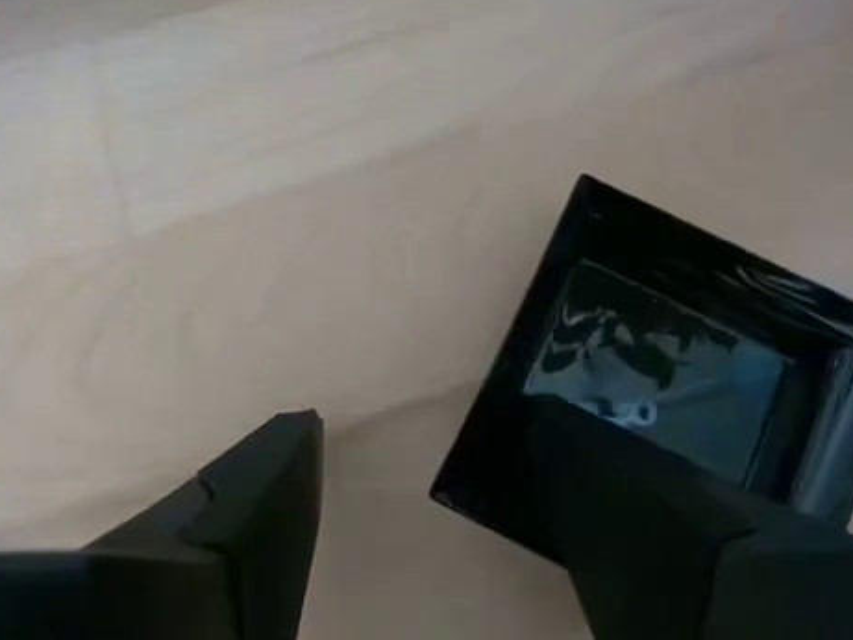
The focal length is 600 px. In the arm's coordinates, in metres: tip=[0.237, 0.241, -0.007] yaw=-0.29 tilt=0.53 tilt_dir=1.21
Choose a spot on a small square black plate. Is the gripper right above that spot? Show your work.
Small square black plate: at (687, 341)
Going straight down, the gripper lands at: (420, 417)
Offset right in the image ≈ 0.047 m
Offset up in the image ≈ 0.013 m
Image right, in the arm's axes = (cos(yaw), sin(yaw)) = (cos(-0.29), sin(-0.29)) = (0.958, -0.286)
Image up, in the arm's axes = (-sin(yaw), cos(yaw)) = (0.286, 0.958)
Move = offset right × image right + offset up × image up = 0.047 × (0.958, -0.286) + 0.013 × (0.286, 0.958) = (0.049, -0.001) m
New position = tip + move = (0.237, 0.241) + (0.049, -0.001) = (0.286, 0.240) m
Length of the move = √(0.049² + (-0.001)²) = 0.049 m
Lined up (within 0.02 m)? 0.049 ≥ 0.02, so no
